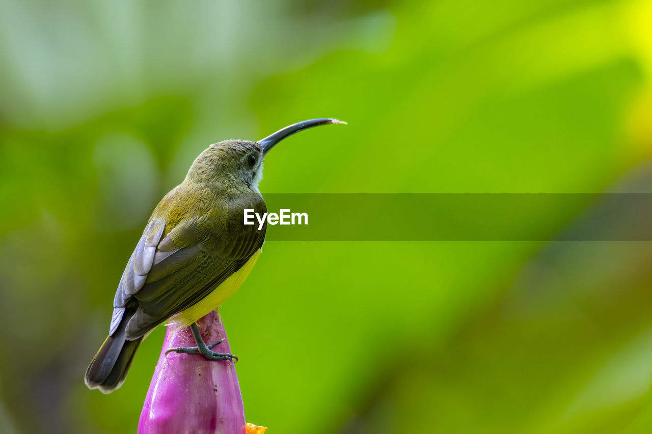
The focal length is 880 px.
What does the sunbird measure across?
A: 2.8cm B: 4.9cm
B
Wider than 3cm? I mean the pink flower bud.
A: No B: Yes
B
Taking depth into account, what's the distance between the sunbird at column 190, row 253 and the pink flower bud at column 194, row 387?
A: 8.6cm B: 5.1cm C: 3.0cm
A
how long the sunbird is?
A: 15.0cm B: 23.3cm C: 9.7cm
A
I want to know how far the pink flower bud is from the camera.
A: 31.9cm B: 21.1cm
A
